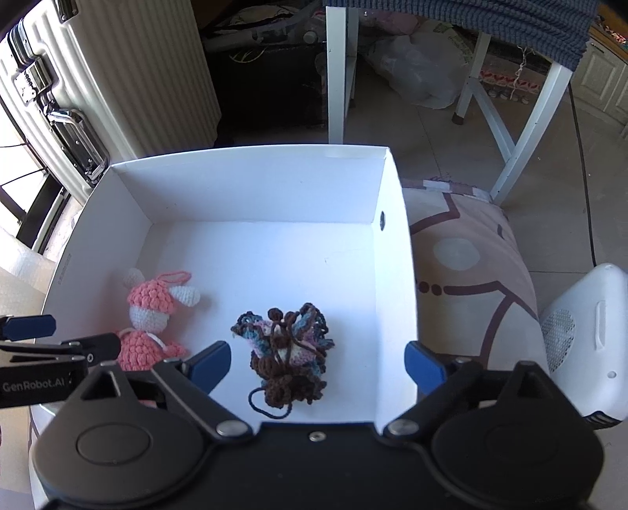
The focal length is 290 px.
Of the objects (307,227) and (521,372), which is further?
(307,227)

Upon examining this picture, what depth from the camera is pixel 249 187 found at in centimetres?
29.2

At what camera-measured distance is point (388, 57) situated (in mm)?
672

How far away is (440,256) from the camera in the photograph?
32.1cm

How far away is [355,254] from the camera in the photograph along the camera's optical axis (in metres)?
0.324

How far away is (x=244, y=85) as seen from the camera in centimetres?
55.6

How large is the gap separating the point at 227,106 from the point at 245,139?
101 millimetres

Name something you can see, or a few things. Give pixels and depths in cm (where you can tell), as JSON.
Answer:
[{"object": "blue knit cloth", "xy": [471, 23]}, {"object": "white cardboard box", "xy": [251, 184], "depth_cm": 28.8}, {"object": "white appliance", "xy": [585, 334]}, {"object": "ribbed white suitcase", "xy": [98, 90]}]

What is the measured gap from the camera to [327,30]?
280mm

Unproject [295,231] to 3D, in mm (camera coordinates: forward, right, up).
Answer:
(339, -29, 48)

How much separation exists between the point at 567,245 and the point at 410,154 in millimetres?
457

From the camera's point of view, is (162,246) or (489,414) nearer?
(489,414)

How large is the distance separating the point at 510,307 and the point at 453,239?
0.357 feet

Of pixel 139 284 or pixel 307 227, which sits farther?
pixel 307 227

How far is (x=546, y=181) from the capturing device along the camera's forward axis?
0.611 meters

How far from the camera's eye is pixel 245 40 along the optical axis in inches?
18.79

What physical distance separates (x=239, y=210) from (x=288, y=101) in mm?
425

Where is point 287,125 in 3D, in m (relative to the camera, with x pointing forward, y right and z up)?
(0.662, -0.082, 0.365)
